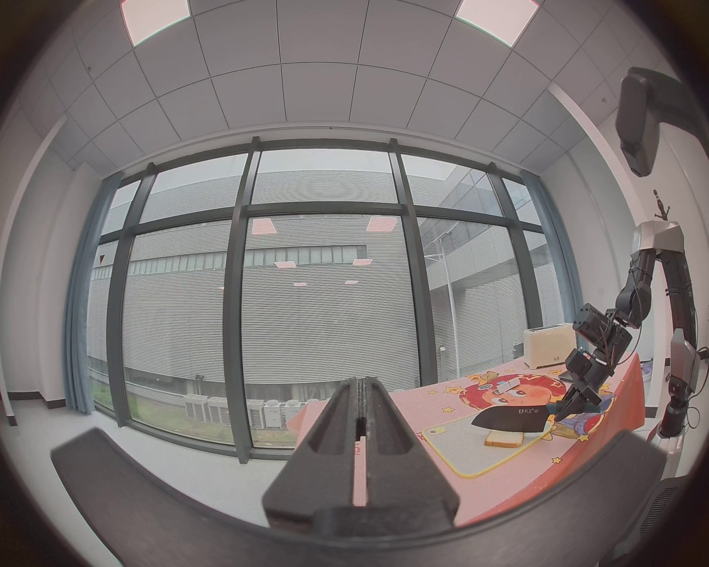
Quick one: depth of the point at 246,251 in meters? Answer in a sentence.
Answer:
The camera is 1.5 m from the point at 246,251.
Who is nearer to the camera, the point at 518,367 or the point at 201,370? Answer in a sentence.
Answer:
The closer one is the point at 518,367.
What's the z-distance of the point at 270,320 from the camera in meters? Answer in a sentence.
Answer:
That's 1.4 m.
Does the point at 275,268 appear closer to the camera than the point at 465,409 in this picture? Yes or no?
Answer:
No.
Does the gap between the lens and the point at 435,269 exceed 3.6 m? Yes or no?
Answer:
No.
